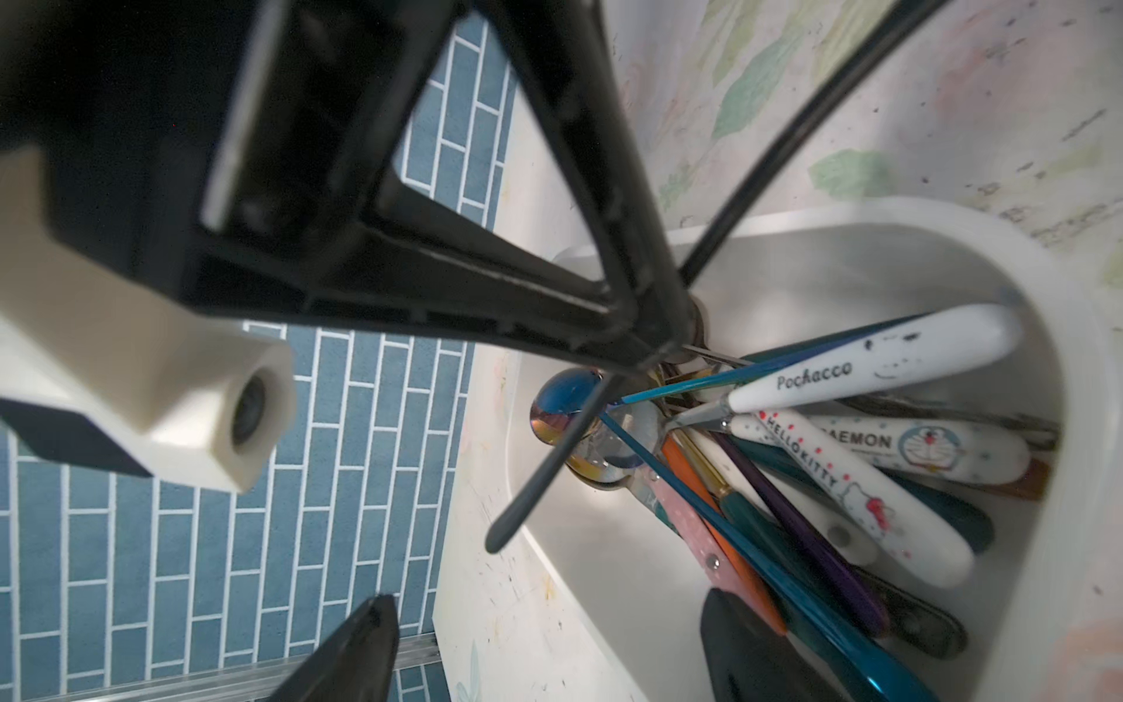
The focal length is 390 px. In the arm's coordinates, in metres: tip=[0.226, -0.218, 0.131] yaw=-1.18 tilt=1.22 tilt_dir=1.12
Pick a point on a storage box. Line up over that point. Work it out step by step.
Storage box: pixel (912, 212)
Where the gripper would land: (782, 569)
Error right in the image ≈ 0.066 m
Error up in the image ≈ 0.079 m
Image right, in the arm's axes = (cos(yaw), sin(yaw)) = (cos(-1.18), sin(-1.18)) = (0.381, -0.925)
Image up, in the arm's axes = (-sin(yaw), cos(yaw)) = (0.925, 0.381)
Move = error right · image right + error up · image up = 0.066 · (0.381, -0.925) + 0.079 · (0.925, 0.381) = (0.098, -0.031) m
Target = tip + move = (0.226, -0.218) + (0.098, -0.031) = (0.324, -0.249) m
Length of the move = √(0.098² + (-0.031)²) = 0.103 m
Lined up before the move (within 0.02 m)? 0.103 ≥ 0.02, so no
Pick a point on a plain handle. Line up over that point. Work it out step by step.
Plain handle: pixel (827, 550)
Where the gripper would land: (782, 569)
Error right in the image ≈ 0.013 m
Error up in the image ≈ 0.007 m
Image right, in the arm's axes = (cos(yaw), sin(yaw)) = (cos(-1.18), sin(-1.18)) = (0.381, -0.925)
Image up, in the arm's axes = (-sin(yaw), cos(yaw)) = (0.925, 0.381)
Move = error right · image right + error up · image up = 0.013 · (0.381, -0.925) + 0.007 · (0.925, 0.381) = (0.011, -0.009) m
Target = tip + move = (0.226, -0.218) + (0.011, -0.009) = (0.237, -0.227) m
Length of the move = √(0.011² + (-0.009)²) = 0.014 m
Lined up before the move (within 0.02 m)? 0.014 < 0.02, so yes
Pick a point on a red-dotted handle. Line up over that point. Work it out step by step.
Red-dotted handle: pixel (851, 486)
Where the gripper would land: (782, 569)
Error right in the image ≈ 0.032 m
Error up in the image ≈ 0.025 m
Image right, in the arm's axes = (cos(yaw), sin(yaw)) = (cos(-1.18), sin(-1.18)) = (0.381, -0.925)
Image up, in the arm's axes = (-sin(yaw), cos(yaw)) = (0.925, 0.381)
Move = error right · image right + error up · image up = 0.032 · (0.381, -0.925) + 0.025 · (0.925, 0.381) = (0.035, -0.020) m
Target = tip + move = (0.226, -0.218) + (0.035, -0.020) = (0.261, -0.238) m
Length of the move = √(0.035² + (-0.020)²) = 0.040 m
Lined up before the move (within 0.02 m)? 0.040 ≥ 0.02, so no
